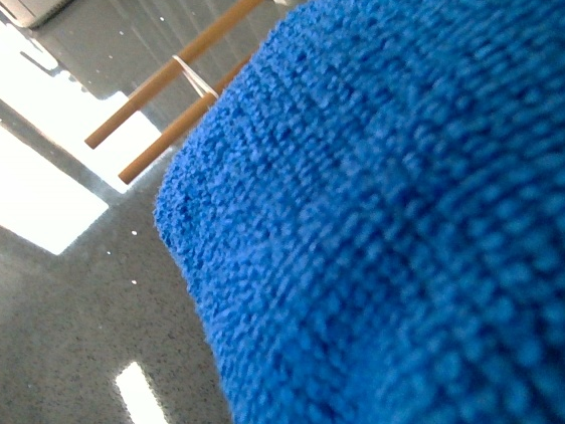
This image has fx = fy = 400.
nearer of the surface at <10, 328> and the surface at <476, 86>	The surface at <476, 86>
camera depth of the surface at <348, 285>	0.053 m
the surface at <457, 240> camera distance	0.047 m
the surface at <532, 70> depth (from camera)	0.050 m
range to the surface at <407, 17>	0.064 m
the surface at <133, 371> observed depth	0.384 m
Euclidean distance the surface at <133, 371> to the surface at <348, 285>	0.392 m
